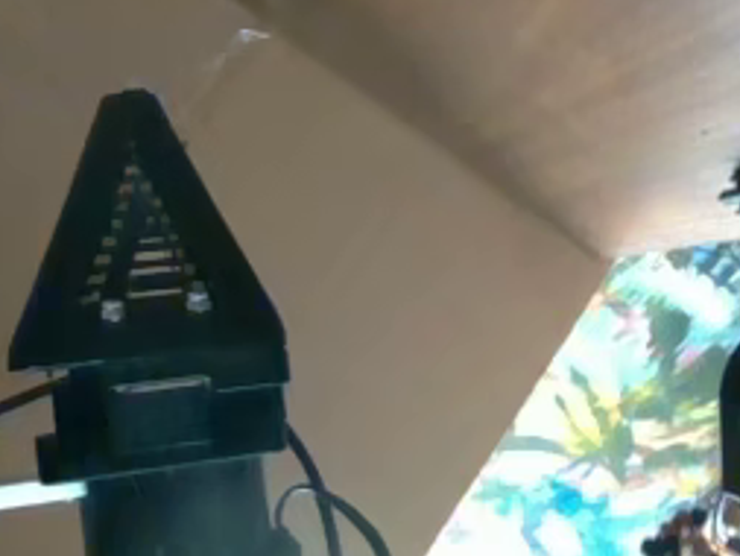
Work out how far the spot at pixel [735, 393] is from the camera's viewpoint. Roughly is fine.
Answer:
35cm
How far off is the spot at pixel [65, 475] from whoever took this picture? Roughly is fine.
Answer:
25cm
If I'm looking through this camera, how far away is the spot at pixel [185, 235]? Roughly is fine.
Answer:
25cm
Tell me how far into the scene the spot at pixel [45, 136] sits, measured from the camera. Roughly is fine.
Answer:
85cm
